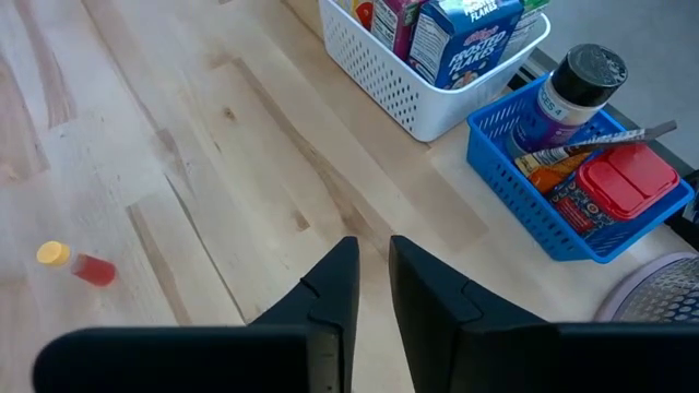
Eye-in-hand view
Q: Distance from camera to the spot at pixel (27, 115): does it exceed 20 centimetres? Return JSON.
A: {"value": true}
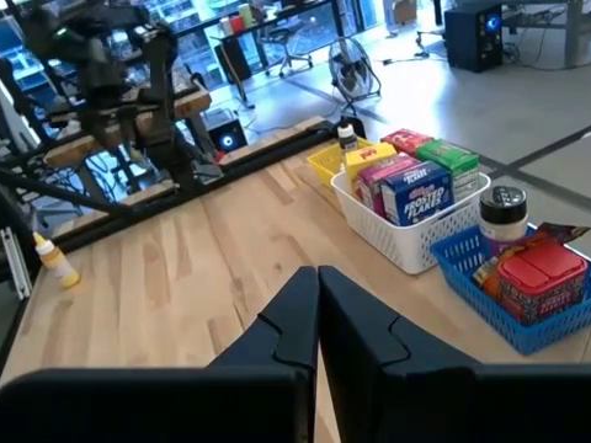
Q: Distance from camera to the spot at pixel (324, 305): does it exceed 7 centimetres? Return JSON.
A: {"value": true}
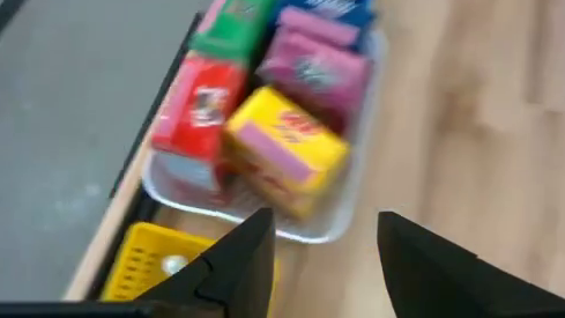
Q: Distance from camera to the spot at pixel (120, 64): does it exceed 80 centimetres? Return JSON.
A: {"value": true}
